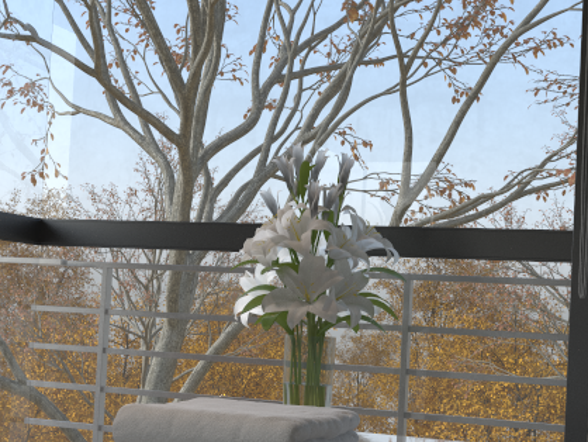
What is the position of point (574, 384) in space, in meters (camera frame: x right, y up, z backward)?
(0.79, -0.47, -3.60)

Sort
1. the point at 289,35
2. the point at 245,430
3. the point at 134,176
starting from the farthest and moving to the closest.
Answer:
1. the point at 289,35
2. the point at 134,176
3. the point at 245,430

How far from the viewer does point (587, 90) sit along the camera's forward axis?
3663 millimetres

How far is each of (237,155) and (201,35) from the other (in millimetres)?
10475

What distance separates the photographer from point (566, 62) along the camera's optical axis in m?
5.66

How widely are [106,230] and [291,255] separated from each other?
0.93 meters

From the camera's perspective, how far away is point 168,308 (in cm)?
1732

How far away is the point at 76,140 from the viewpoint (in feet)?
22.6

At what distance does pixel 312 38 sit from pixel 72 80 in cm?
1303

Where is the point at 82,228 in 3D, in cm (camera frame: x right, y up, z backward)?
(-72, -3, -420)

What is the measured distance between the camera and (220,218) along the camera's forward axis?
18.3m

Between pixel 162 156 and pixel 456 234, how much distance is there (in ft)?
49.6

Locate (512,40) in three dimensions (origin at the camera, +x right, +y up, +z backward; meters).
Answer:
(2.57, 2.13, -15.11)

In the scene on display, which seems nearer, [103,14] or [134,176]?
[134,176]

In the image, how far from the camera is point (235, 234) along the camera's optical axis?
4.01m

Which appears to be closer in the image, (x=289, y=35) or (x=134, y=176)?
(x=134, y=176)

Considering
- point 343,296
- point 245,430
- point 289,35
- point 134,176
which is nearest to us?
point 245,430

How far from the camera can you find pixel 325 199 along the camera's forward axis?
11.2 feet

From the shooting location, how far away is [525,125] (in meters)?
5.67

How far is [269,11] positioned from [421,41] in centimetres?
328

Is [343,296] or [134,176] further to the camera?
[134,176]

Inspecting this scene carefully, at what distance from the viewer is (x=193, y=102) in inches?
673

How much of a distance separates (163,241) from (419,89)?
85.8 inches
